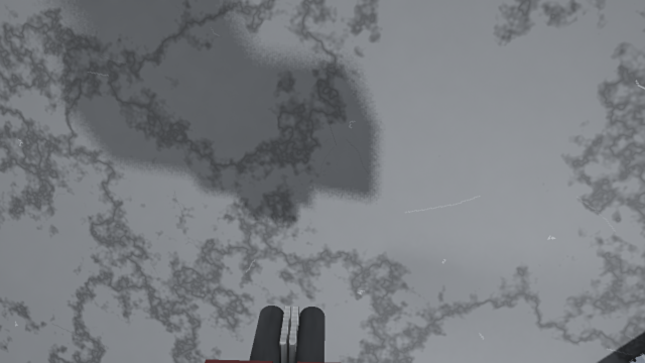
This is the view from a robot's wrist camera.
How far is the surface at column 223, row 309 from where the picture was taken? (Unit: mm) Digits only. 248
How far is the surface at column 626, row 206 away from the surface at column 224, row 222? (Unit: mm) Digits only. 167
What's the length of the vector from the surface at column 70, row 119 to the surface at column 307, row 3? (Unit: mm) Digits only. 122
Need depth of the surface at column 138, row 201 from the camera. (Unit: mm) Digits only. 243
